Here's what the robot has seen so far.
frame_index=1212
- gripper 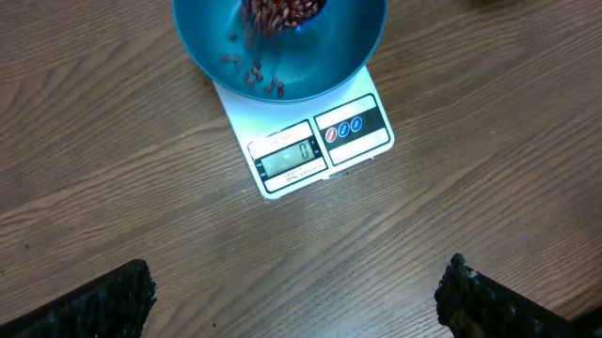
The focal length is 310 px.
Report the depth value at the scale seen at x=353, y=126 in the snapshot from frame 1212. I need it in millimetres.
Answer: 318 mm
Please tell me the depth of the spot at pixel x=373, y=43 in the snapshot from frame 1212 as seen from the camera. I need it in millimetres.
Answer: 240 mm
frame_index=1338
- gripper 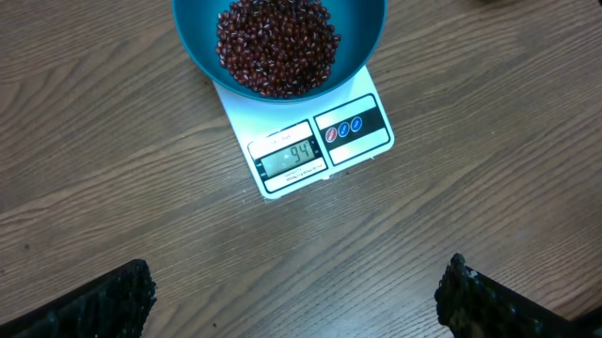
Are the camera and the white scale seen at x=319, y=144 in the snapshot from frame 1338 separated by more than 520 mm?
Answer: no
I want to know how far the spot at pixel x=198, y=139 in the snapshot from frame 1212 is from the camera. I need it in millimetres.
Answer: 327 mm
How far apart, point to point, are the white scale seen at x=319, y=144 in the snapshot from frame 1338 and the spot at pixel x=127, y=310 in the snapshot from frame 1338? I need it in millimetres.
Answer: 251 mm
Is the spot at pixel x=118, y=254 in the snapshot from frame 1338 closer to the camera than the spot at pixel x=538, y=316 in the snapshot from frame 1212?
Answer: no
